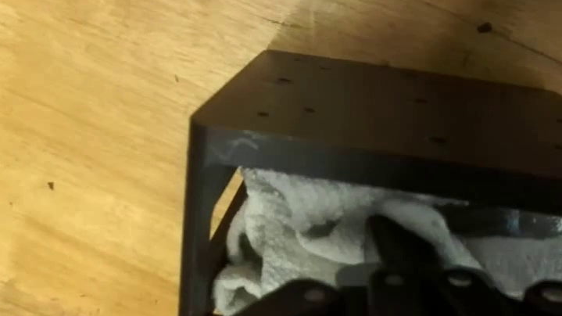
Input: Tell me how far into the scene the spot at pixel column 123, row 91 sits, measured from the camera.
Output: 292 millimetres.
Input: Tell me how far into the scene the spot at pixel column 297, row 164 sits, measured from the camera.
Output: 149 millimetres.
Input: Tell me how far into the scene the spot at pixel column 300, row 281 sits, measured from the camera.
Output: 123 millimetres.
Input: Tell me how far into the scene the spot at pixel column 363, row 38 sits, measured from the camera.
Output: 268 millimetres.
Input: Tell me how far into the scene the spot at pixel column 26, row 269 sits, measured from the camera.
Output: 334 millimetres.
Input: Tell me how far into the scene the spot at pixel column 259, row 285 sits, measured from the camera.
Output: 183 millimetres.
